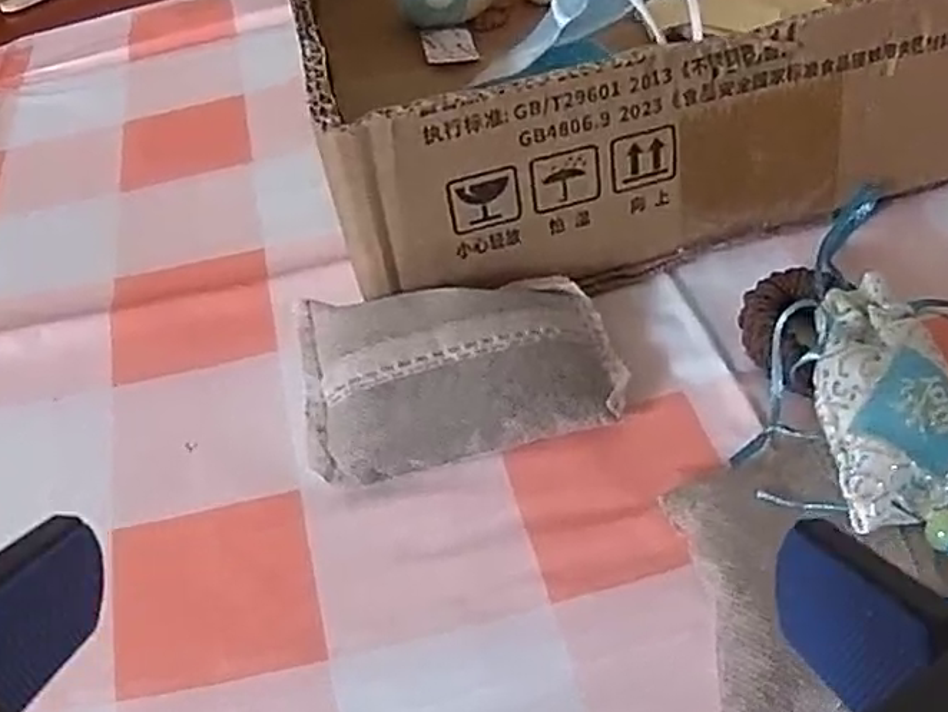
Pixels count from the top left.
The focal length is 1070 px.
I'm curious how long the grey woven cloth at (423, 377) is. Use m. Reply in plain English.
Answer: My estimate is 0.088 meters.
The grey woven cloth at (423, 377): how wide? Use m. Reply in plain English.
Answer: It's about 0.048 meters across.
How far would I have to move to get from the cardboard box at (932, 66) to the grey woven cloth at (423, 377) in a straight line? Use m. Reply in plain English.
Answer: About 0.186 meters, straight-line.
